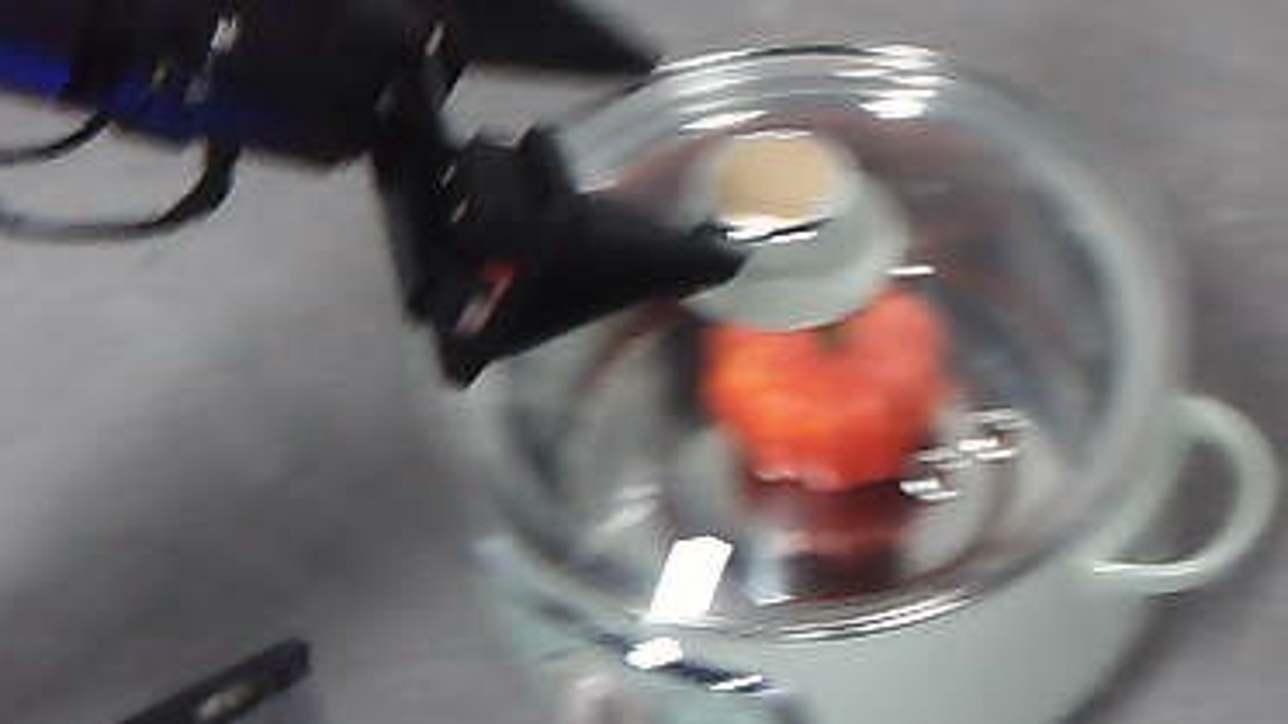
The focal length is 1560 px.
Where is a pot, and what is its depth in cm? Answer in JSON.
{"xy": [801, 632], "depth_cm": 43.2}
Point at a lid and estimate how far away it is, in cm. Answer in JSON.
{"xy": [825, 448], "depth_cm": 53.3}
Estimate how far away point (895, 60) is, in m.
0.546
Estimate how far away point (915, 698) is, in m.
0.467
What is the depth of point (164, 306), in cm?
69.1
